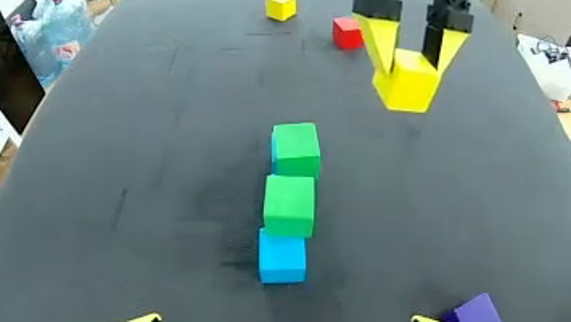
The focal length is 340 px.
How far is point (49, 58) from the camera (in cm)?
152.6
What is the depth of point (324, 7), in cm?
44.3
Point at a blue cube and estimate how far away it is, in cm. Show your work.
Position in the image: (280, 253)
Edge pixels: (259, 255), (304, 255)
Span in pixels = 304 - 259 = 45 px
Physical span ≈ 2.9 cm
Distance from the camera = focal length · physical span / span in pixels = 340 · 2.9 / 45 = 21.9 cm
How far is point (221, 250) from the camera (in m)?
0.253
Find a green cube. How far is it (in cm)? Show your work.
Position in the image: (288, 210)
Edge pixels: (289, 177), (289, 235)
Span in pixels = 235 - 177 = 58 px
Physical span ≈ 3.6 cm
Distance from the camera = focal length · physical span / span in pixels = 340 · 3.6 / 58 = 21.1 cm
